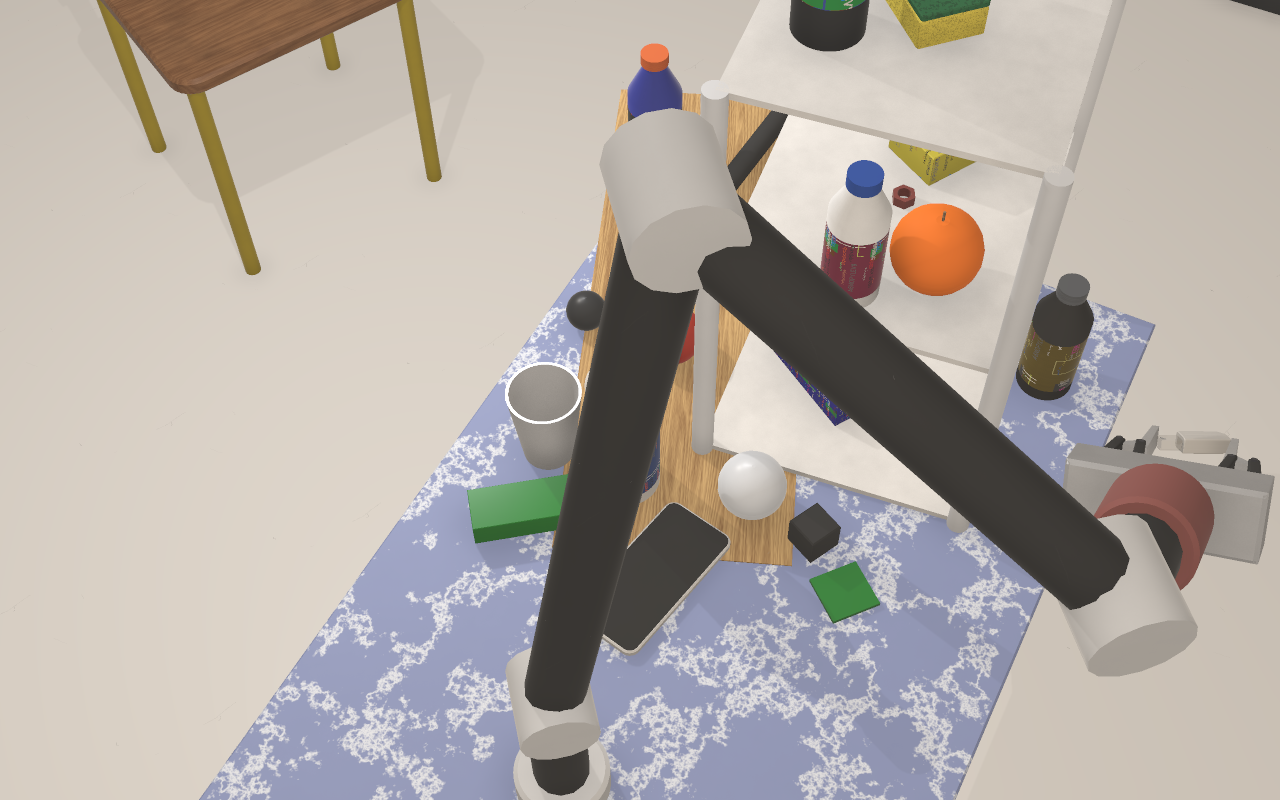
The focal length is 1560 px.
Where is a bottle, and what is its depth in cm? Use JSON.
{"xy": [1056, 340], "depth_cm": 152.1}
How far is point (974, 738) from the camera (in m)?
1.384
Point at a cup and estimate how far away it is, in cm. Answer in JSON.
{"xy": [543, 403], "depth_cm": 155.3}
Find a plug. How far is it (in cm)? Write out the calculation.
Pixel: (1194, 442)
Opposite edges: (1156, 442), (1229, 442)
Apparent size = 1229 - 1156 = 73 px
True size ≈ 5.1 cm
Distance = focal length × true size / apparent size = 1560 × 5.1 / 73 = 109.0 cm
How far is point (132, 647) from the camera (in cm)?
234.8
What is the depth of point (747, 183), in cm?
178.1
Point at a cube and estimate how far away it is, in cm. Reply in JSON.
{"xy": [813, 532], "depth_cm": 146.8}
